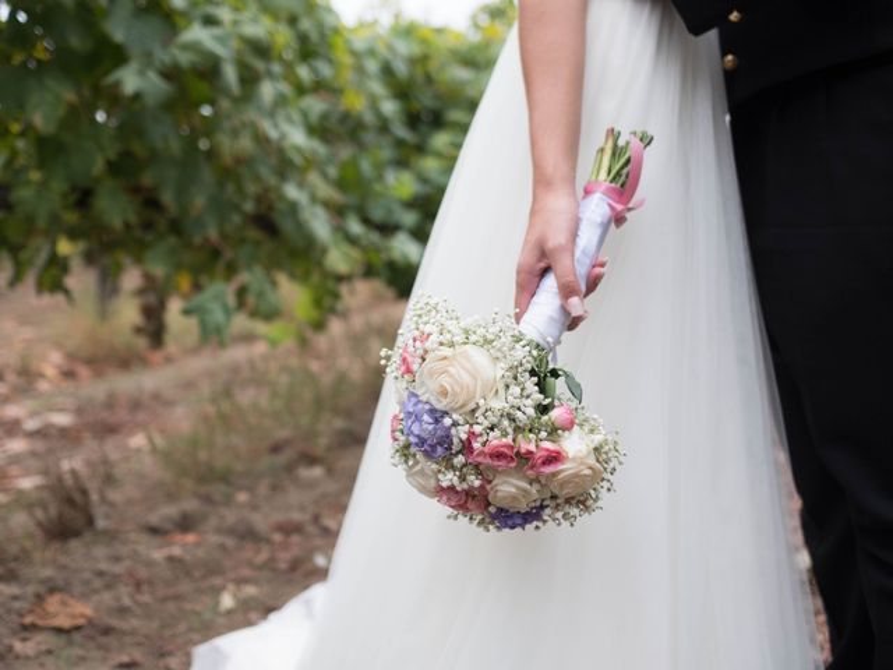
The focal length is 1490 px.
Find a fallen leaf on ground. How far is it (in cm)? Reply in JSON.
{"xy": [59, 613], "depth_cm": 234.0}
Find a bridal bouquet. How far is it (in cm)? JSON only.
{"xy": [508, 391], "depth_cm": 146.5}
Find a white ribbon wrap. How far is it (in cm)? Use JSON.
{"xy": [583, 257], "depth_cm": 159.1}
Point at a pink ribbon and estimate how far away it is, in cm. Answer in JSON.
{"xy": [624, 193], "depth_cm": 163.8}
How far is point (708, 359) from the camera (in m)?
1.723
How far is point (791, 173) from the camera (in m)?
1.616
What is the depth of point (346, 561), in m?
1.850
